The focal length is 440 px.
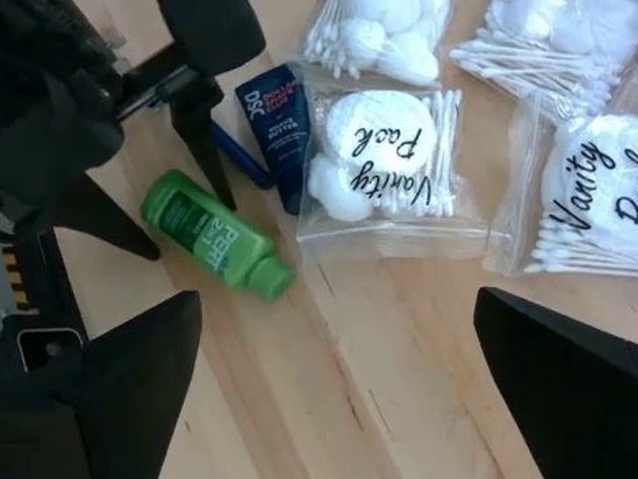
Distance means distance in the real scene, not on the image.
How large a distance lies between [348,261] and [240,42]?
4.99 inches

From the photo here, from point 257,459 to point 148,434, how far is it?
0.184 m

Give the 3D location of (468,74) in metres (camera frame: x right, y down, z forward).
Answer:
(0.089, -0.098, 0.264)

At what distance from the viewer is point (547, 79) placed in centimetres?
24.5

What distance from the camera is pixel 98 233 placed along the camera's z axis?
24.2 cm

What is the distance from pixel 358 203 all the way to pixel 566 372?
15.0cm

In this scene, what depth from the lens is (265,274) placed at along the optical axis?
24.5 cm

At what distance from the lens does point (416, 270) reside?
0.807ft

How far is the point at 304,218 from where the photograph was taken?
0.231 metres

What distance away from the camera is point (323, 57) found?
0.900 feet

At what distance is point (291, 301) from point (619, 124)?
0.191 m

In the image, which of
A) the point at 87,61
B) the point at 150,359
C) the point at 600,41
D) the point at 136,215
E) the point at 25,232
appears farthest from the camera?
the point at 136,215

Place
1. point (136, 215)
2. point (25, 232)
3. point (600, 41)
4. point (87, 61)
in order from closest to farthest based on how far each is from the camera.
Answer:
point (87, 61), point (25, 232), point (600, 41), point (136, 215)

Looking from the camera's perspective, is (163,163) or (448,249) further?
(163,163)

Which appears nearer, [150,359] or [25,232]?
[150,359]

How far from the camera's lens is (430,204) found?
234 mm

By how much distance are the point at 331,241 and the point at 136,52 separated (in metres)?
0.213

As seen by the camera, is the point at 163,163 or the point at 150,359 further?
the point at 163,163

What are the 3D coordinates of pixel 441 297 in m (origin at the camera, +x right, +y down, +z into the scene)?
(0.066, 0.031, 0.242)

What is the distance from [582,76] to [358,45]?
12.4 centimetres

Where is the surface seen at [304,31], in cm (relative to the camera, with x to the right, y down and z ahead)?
(-1.0, -13.8, 29.5)

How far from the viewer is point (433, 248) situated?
0.793 feet

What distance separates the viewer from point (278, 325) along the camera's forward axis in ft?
0.837
